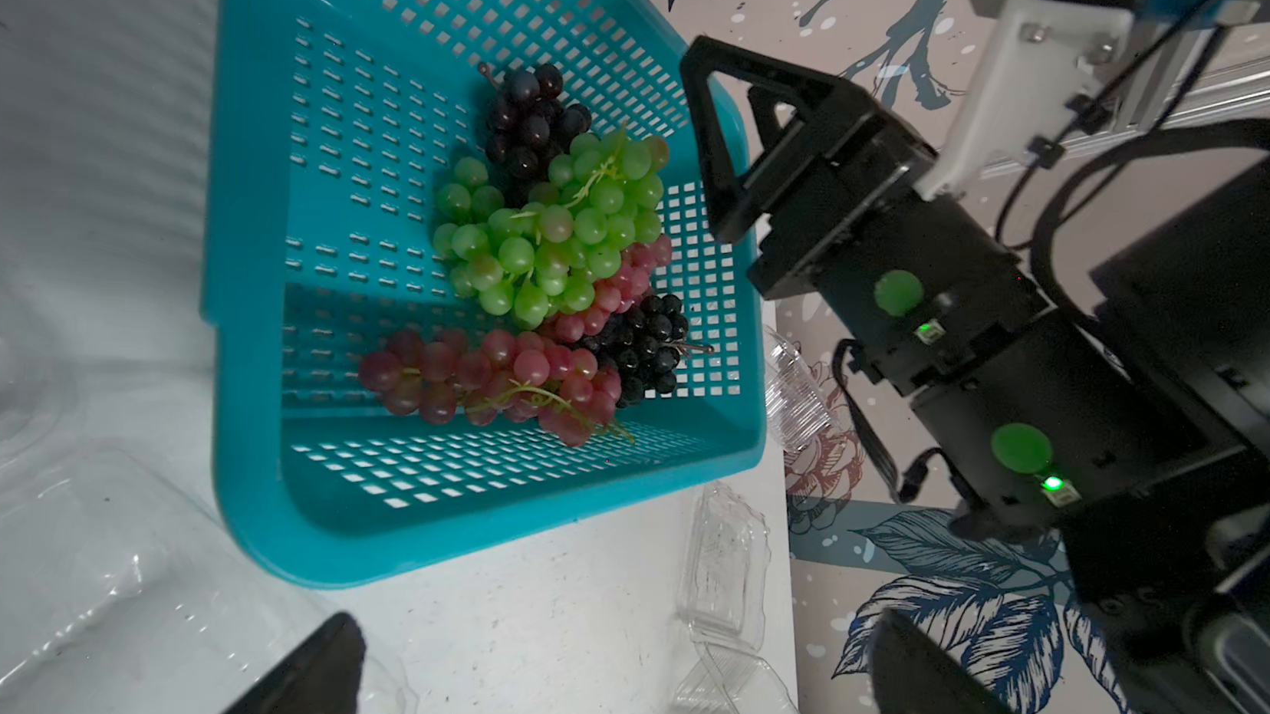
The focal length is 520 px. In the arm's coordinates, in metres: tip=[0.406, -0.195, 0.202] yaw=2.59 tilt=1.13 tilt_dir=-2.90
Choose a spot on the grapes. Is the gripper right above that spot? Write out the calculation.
Grapes: at (548, 241)
Where the gripper would land: (368, 582)
Offset right in the picture ≈ 0.108 m
Offset up in the picture ≈ 0.138 m
Picture right, in the arm's axes = (cos(yaw), sin(yaw)) = (cos(2.59), sin(2.59)) = (-0.852, 0.524)
Picture up, in the arm's axes = (-sin(yaw), cos(yaw)) = (-0.524, -0.852)
Move = offset right × picture right + offset up × picture up = 0.108 × (-0.852, 0.524) + 0.138 × (-0.524, -0.852) = (-0.164, -0.061) m
Target = tip + move = (0.406, -0.195) + (-0.164, -0.061) = (0.242, -0.256) m
Length of the move = √((-0.164)² + (-0.061)²) = 0.175 m
Lined up (within 0.02 m)? 0.175 ≥ 0.02, so no
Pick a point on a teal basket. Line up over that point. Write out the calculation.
Teal basket: at (486, 534)
Where the gripper would land: (368, 582)
Offset right in the picture ≈ 0.040 m
Offset up in the picture ≈ 0.008 m
Picture right, in the arm's axes = (cos(yaw), sin(yaw)) = (cos(2.59), sin(2.59)) = (-0.852, 0.524)
Picture up, in the arm's axes = (-sin(yaw), cos(yaw)) = (-0.524, -0.852)
Move = offset right × picture right + offset up × picture up = 0.040 × (-0.852, 0.524) + 0.008 × (-0.524, -0.852) = (-0.038, 0.014) m
Target = tip + move = (0.406, -0.195) + (-0.038, 0.014) = (0.368, -0.181) m
Length of the move = √((-0.038)² + 0.014²) = 0.040 m
Lined up before moving (within 0.02 m)? 0.040 ≥ 0.02, so no
